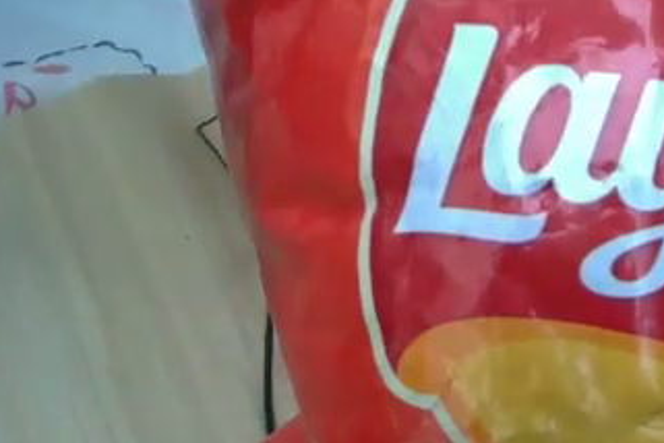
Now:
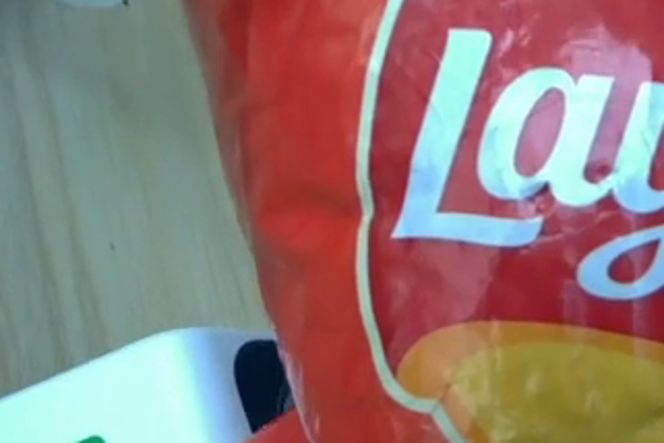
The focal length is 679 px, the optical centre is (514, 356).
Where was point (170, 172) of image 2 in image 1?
[22, 318]
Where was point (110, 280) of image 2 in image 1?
out of view
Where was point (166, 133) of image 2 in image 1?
[16, 275]
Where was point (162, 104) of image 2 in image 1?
[10, 243]
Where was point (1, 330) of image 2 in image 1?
out of view
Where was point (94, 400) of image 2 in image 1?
out of view
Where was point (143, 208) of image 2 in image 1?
out of view
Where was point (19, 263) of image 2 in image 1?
out of view
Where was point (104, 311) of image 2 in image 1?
out of view
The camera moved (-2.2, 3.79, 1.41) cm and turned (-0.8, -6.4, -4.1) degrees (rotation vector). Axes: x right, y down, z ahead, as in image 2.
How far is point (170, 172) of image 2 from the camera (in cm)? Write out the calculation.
In image 1: (22, 318)
Lens distortion: small
Without the rotation = (22, 318) rotated by (0.8, 6.4, 4.1) degrees = (133, 281)
Parallax in y = 281 - 172 = 109 px
Pixels from centre = 281 - 356 = -75 px
Depth = (focal length × move down - pixels from centre × move ahead) / parallax = (679 × 3.79 - (-75) × 1.41) / 109 = (2573.41 - (-105.75)) / 109 = 2679.16 / 109 = 24.6 cm
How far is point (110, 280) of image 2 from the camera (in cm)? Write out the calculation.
In image 1: out of view, so can't triangulate
Depth by eye ≈ 19.8 cm
